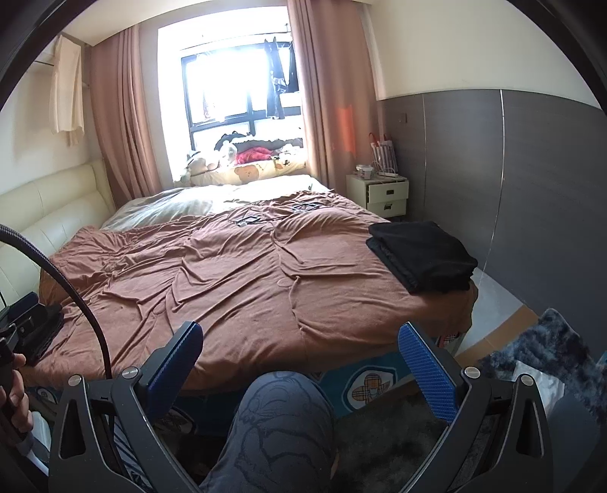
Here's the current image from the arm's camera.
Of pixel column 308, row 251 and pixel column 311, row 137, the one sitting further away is pixel column 311, row 137.
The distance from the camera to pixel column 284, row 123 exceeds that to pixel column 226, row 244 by 108.8 cm.
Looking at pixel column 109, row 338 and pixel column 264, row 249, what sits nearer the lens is pixel column 109, row 338.
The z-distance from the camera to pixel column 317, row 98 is 131.6 cm.
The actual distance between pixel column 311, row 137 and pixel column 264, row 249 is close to 109.2 cm.
